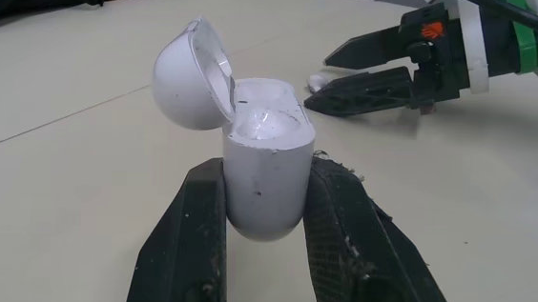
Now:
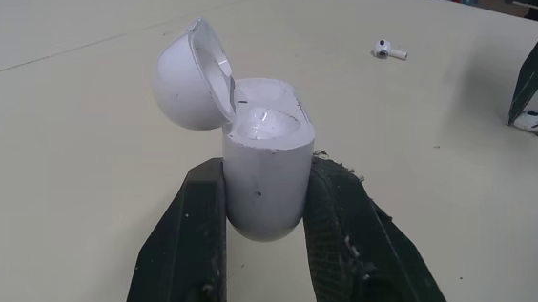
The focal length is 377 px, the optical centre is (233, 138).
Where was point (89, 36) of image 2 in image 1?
[145, 74]
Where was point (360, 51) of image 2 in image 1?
hidden
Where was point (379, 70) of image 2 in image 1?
hidden
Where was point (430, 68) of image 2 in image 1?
[495, 95]
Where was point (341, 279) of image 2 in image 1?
on the gripper
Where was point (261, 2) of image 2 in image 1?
[307, 32]
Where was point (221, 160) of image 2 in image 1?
on the gripper
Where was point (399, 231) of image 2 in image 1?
on the gripper
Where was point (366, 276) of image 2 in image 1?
on the gripper
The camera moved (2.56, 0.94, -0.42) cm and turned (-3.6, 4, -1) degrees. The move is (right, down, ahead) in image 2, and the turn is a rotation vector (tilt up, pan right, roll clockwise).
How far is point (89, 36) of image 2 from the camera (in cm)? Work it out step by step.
In image 1: (145, 74)
Lens distortion: small
Corrected for the turn = (145, 74) rotated by (3.6, -4, 1) degrees = (117, 46)
Parallax in x = 117 - 89 = 28 px
Pixels from centre = 117 - 233 = -116 px
Depth = (focal length * move right - pixels from centre * move ahead) / parallax = (377 * 2.56 - (-116) * (-0.42)) / 28 = (965.12 - 48.72) / 28 = 916.4 / 28 = 32.7 cm
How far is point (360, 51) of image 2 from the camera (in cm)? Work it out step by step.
In image 1: hidden, so can't triangulate
Depth: about 33.8 cm
